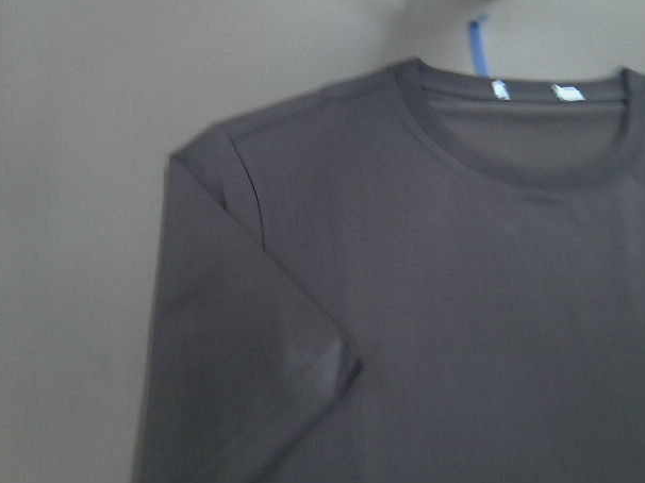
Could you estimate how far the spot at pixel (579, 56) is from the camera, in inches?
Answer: 15.5 inches
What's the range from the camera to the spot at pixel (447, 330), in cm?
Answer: 28.9 centimeters
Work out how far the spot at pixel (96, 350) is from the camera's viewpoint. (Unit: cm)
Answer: 26.3 centimeters
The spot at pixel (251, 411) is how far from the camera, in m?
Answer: 0.259 meters
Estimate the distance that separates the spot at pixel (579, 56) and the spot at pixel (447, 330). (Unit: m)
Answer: 0.258 meters
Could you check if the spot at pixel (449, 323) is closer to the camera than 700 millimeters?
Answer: yes
